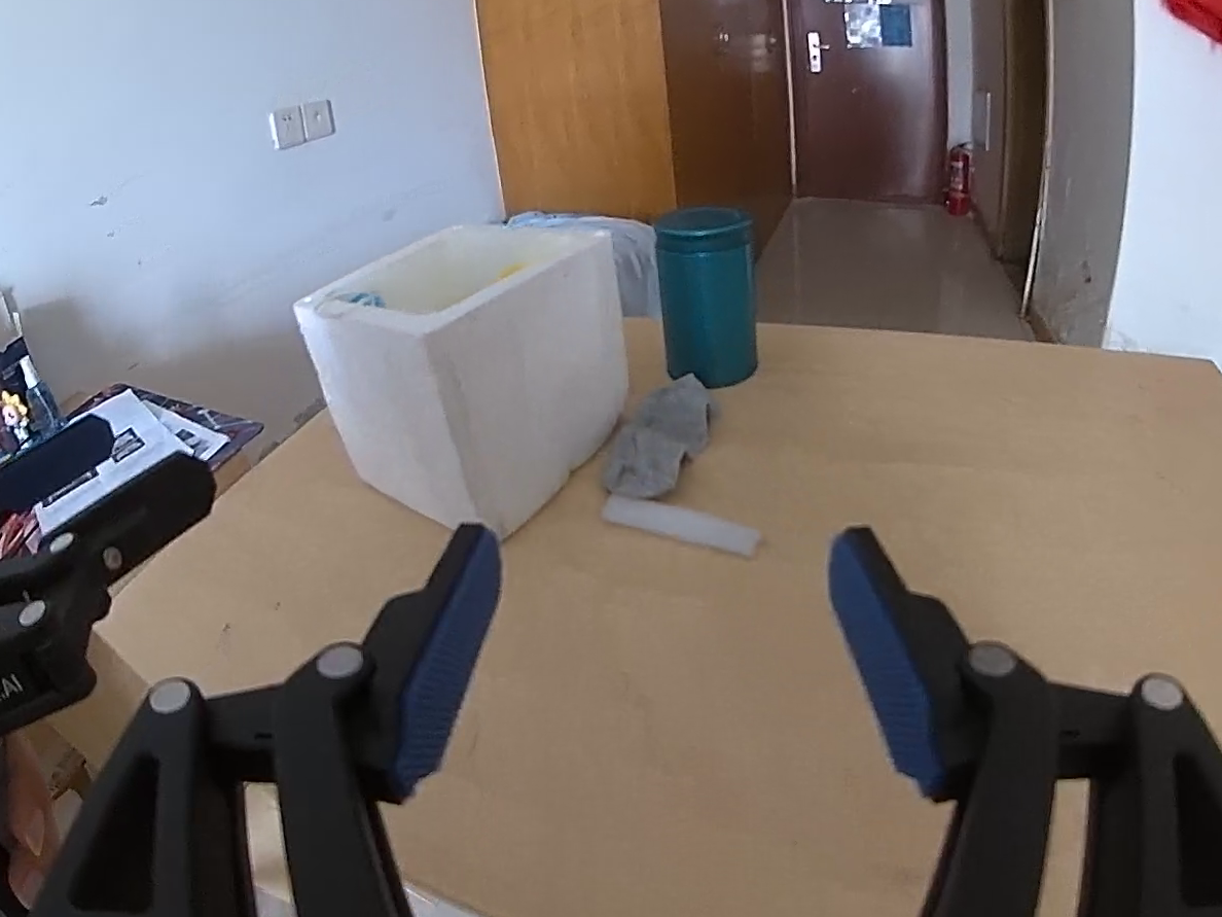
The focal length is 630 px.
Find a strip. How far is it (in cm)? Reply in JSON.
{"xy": [677, 523], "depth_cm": 40.4}
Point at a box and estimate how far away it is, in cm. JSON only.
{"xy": [468, 371], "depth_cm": 35.2}
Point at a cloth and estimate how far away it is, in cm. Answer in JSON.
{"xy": [663, 443], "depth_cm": 45.4}
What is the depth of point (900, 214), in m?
3.686
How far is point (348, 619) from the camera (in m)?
0.348
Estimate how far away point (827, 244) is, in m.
3.232
